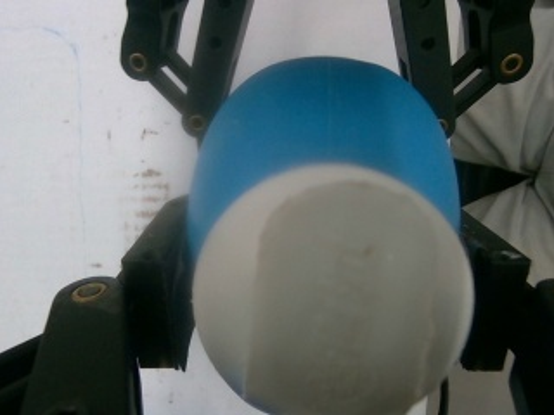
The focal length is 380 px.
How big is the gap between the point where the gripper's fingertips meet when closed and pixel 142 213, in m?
0.23

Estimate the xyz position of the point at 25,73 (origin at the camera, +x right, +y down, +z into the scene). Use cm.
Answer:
(-21.1, -11.2, 30.9)

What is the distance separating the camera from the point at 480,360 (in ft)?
0.26

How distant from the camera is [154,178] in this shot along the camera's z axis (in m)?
0.31

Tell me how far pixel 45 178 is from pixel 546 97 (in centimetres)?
49.1

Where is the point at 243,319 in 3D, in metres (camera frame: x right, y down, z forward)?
(-0.006, 0.019, 0.062)

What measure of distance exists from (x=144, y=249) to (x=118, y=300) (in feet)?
0.04

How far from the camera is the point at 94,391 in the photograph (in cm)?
5.1

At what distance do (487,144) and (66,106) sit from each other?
443 mm

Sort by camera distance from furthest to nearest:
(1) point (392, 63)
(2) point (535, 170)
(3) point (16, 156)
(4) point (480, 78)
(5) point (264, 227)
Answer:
(2) point (535, 170)
(3) point (16, 156)
(1) point (392, 63)
(4) point (480, 78)
(5) point (264, 227)

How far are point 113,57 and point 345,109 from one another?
0.29 meters

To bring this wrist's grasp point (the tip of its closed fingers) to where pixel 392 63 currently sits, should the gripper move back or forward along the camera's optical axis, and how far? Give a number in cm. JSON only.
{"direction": "forward", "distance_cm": 17.6}

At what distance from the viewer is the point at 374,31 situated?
0.29 meters

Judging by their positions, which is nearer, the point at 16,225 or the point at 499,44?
the point at 499,44

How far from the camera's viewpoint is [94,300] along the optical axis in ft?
0.23

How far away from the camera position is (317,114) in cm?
6.8

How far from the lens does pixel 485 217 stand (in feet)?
1.48

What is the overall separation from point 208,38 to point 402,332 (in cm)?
7.1

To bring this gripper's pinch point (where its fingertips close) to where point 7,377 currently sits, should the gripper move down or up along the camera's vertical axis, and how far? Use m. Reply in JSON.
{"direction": "down", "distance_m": 0.022}

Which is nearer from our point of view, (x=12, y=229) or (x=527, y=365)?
(x=527, y=365)

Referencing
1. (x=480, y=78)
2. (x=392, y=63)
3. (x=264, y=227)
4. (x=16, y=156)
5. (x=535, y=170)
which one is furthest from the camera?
(x=535, y=170)

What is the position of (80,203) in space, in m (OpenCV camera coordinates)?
(-0.168, -0.004, 0.318)

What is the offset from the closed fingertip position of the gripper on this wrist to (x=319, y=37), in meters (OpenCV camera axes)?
(0.025, -0.140, 0.177)

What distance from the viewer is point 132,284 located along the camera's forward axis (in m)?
0.07

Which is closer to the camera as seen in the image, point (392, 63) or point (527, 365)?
point (527, 365)

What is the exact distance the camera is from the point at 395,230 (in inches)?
2.39
